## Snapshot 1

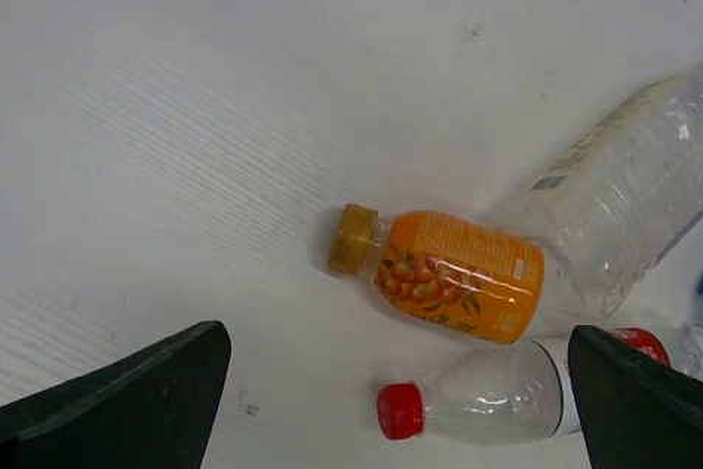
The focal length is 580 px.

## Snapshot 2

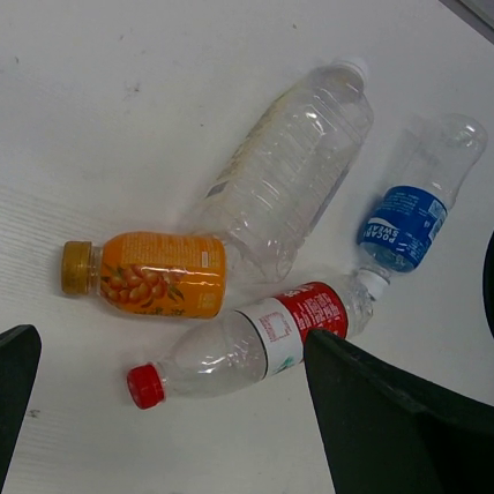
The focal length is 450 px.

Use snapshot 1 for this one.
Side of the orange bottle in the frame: right.
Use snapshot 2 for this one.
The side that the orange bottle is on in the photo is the left.
